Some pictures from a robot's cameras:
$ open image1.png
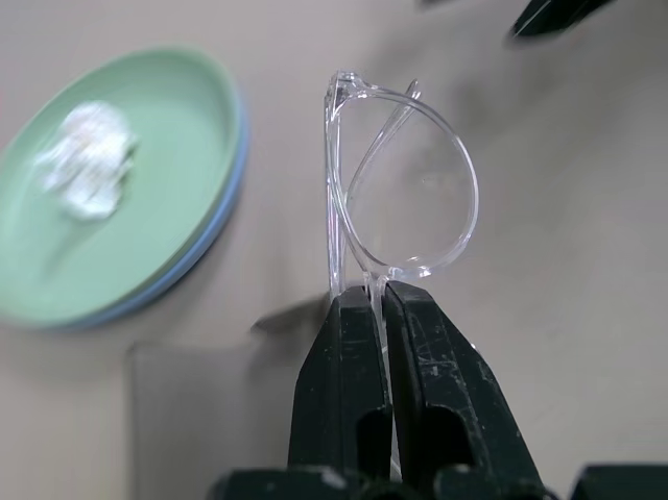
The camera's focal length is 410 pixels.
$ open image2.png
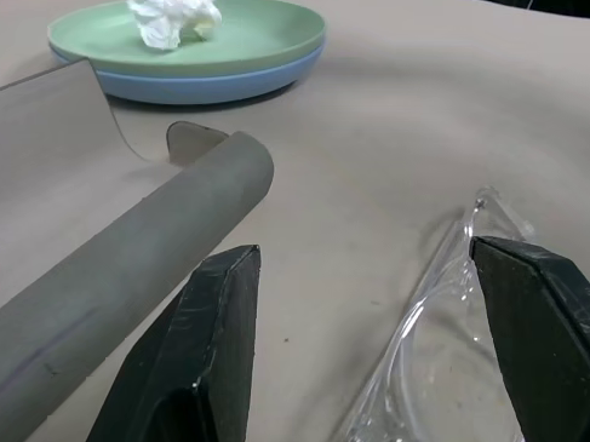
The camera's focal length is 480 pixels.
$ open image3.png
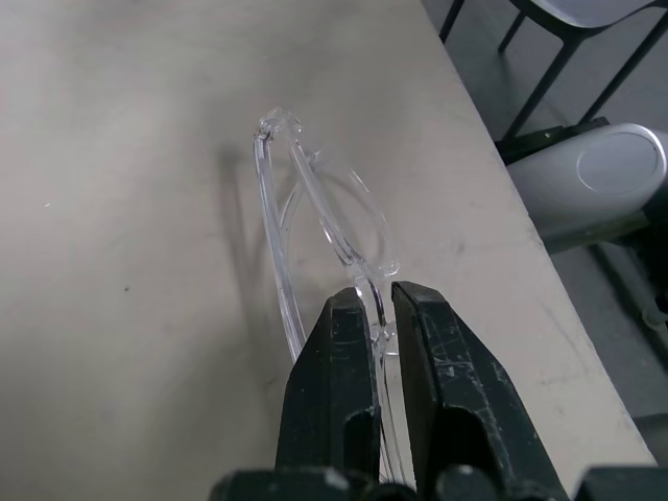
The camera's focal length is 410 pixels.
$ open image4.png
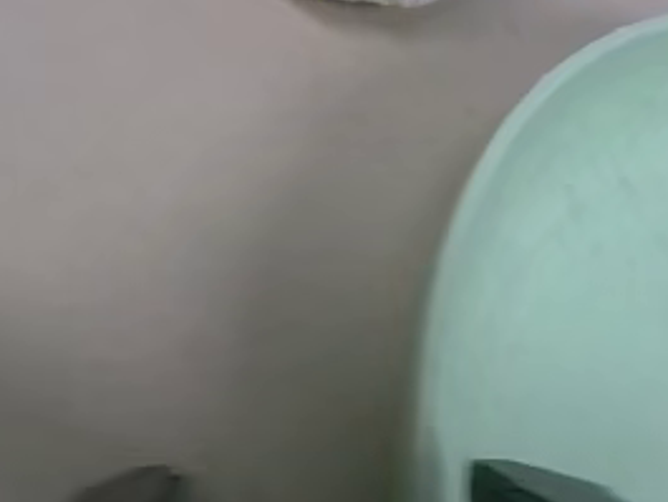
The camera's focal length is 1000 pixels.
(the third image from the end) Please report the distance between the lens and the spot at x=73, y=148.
0.225 m
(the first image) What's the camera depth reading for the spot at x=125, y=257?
0.227 m
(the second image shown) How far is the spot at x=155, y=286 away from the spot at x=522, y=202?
0.168 m
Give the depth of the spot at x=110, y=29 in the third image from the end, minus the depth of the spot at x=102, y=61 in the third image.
0.204 m
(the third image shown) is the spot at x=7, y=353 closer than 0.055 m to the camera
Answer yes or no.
no
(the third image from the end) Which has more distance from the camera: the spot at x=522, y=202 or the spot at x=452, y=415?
the spot at x=522, y=202
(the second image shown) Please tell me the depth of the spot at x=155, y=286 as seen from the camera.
0.149 m
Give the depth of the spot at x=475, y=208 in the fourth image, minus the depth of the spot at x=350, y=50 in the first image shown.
-0.126 m
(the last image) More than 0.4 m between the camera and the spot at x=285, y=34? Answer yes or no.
no
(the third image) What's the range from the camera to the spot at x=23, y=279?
0.116 m
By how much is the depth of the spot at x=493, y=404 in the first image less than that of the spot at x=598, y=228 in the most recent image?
0.084 m
